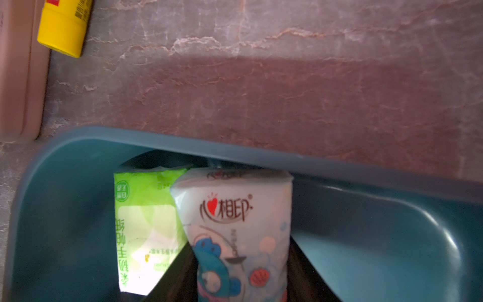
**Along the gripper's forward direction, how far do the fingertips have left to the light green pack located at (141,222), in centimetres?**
1.0 centimetres

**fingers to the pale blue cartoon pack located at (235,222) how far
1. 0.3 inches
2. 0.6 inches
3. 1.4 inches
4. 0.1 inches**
3

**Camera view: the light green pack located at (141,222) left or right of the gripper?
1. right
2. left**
2

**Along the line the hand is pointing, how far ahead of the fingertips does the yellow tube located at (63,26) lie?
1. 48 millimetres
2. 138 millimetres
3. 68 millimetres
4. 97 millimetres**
4

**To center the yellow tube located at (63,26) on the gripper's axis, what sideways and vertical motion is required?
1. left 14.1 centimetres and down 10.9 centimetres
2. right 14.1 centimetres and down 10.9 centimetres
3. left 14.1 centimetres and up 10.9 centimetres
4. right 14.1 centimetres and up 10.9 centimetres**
3

